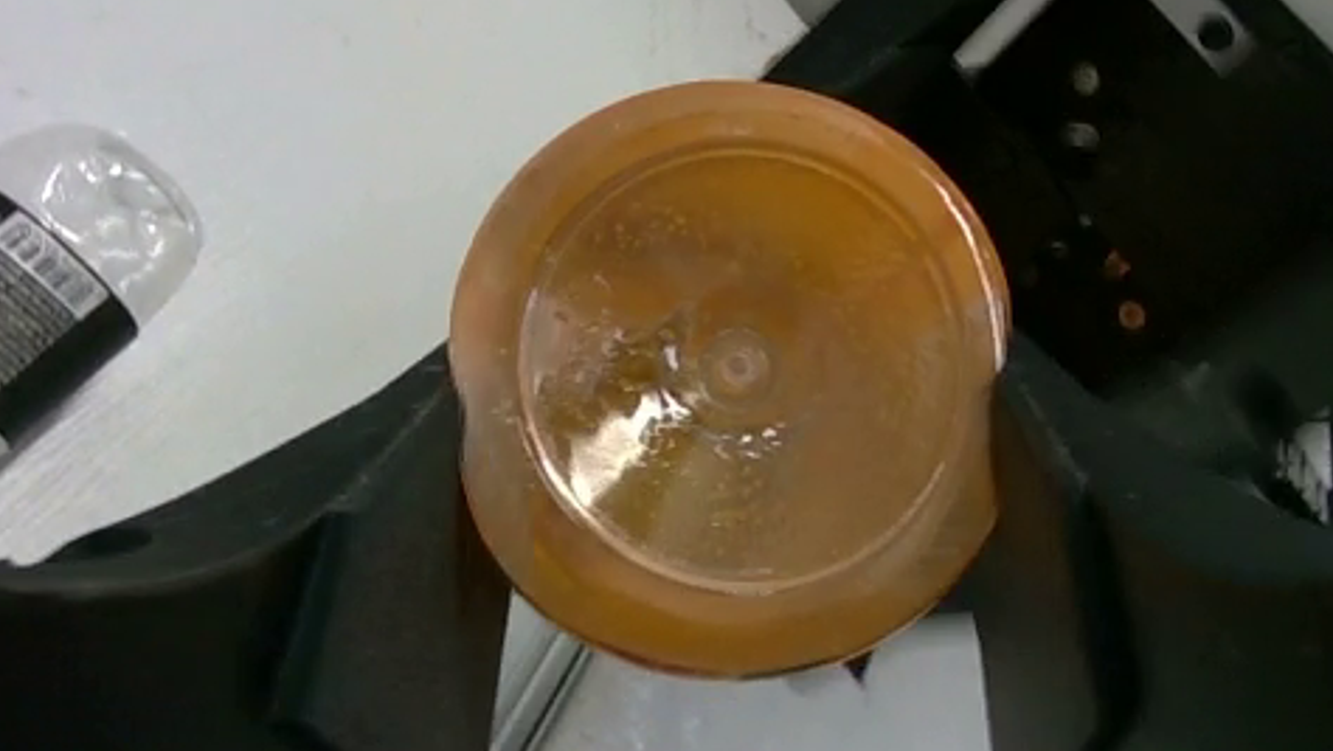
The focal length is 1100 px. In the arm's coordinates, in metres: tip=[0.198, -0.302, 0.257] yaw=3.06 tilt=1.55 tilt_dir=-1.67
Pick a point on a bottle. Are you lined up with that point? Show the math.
Bottle: at (729, 313)
Where the gripper would land if it went straight down: (746, 338)
Offset right in the picture ≈ -0.014 m
Offset up in the picture ≈ -0.008 m, after correcting for the viewing angle (in raw pixels, the point is above the landing spot)
Picture right, in the arm's axes = (cos(yaw), sin(yaw)) = (cos(3.06), sin(3.06)) = (-0.997, 0.082)
Picture up, in the arm's axes = (-sin(yaw), cos(yaw)) = (-0.082, -0.997)
Move = offset right × picture right + offset up × picture up = -0.014 × (-0.997, 0.082) + (-0.008) × (-0.082, -0.997) = (0.015, 0.007) m
Target = tip + move = (0.198, -0.302) + (0.015, 0.007) = (0.213, -0.295) m
Distance to move = √(0.015² + 0.007²) = 0.017 m
Lined up (within 0.02 m)? 0.017 < 0.02, so yes
